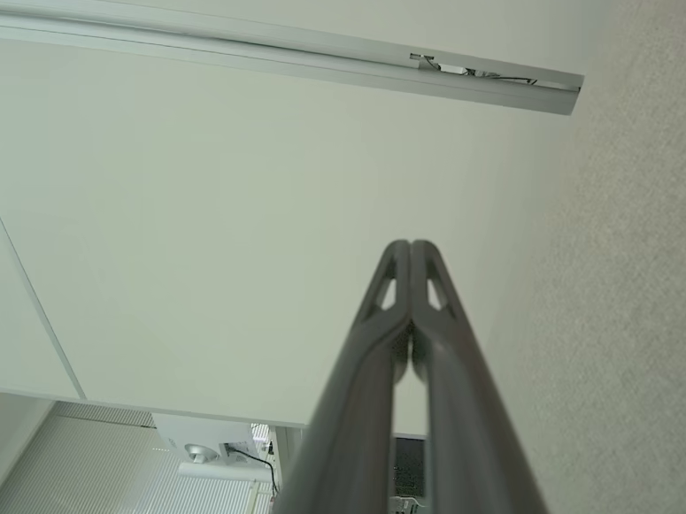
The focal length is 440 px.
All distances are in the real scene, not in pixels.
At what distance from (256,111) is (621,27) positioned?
22.27 inches

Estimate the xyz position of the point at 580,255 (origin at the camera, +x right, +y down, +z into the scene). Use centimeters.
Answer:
(16.9, -0.1, 29.1)

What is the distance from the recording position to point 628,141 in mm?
241

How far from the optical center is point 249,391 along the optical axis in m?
1.238

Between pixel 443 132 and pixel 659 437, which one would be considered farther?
pixel 443 132

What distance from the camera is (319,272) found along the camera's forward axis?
0.926 metres

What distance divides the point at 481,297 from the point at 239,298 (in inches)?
20.81

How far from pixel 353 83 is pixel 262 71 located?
0.459 feet

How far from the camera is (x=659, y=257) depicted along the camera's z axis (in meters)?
0.198

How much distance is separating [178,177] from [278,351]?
489 mm

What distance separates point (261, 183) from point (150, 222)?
25.3 centimetres

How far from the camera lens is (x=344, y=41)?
624 mm

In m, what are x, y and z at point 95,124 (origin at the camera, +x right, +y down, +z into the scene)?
(-0.415, -0.227, 0.787)

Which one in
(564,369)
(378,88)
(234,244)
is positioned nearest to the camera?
(564,369)

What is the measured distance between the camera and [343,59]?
0.651 metres

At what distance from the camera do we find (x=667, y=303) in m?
0.189

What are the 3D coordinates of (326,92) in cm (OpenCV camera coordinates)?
(-2.7, -26.0, 67.9)

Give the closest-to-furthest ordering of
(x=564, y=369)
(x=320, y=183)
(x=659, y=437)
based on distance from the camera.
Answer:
(x=659, y=437), (x=564, y=369), (x=320, y=183)

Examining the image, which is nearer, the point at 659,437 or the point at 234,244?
the point at 659,437

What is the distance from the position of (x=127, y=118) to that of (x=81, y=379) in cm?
85.0

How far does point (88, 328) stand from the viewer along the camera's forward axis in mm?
1155

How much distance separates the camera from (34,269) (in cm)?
104.2

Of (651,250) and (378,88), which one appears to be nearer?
(651,250)
